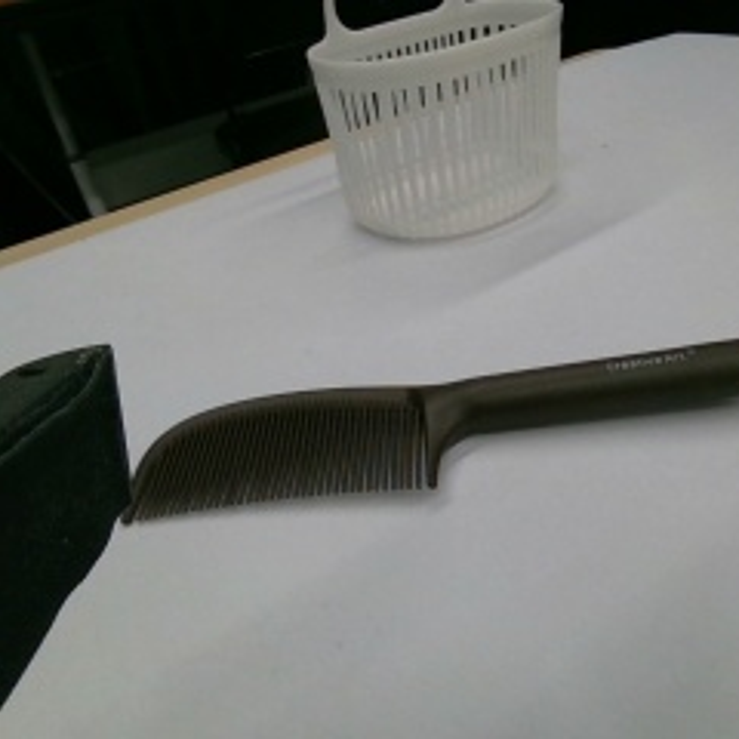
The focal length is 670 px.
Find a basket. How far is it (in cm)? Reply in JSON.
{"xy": [444, 106], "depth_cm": 30.9}
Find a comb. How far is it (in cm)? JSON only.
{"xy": [429, 423], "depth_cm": 22.2}
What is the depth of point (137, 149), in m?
1.64
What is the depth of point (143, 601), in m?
0.19
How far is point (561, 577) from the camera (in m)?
0.18
